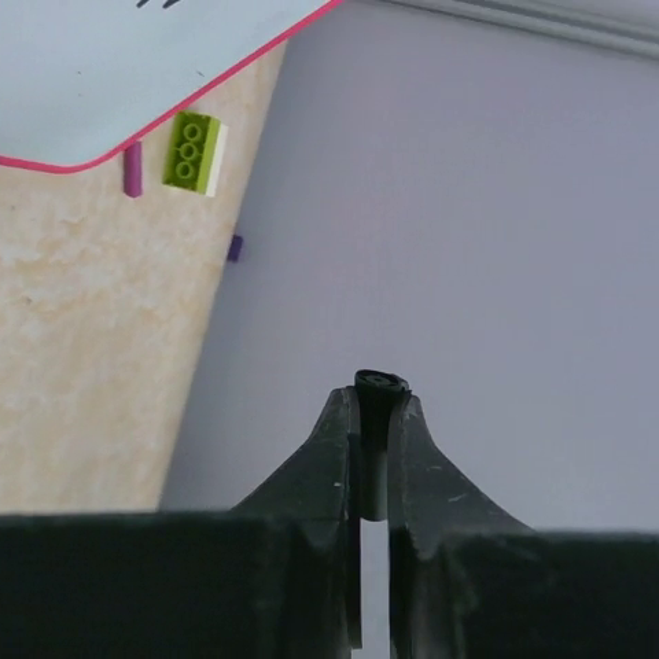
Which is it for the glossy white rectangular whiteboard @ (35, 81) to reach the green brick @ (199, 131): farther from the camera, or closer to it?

farther

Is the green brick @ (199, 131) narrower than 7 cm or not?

yes

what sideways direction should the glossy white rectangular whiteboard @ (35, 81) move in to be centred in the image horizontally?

right

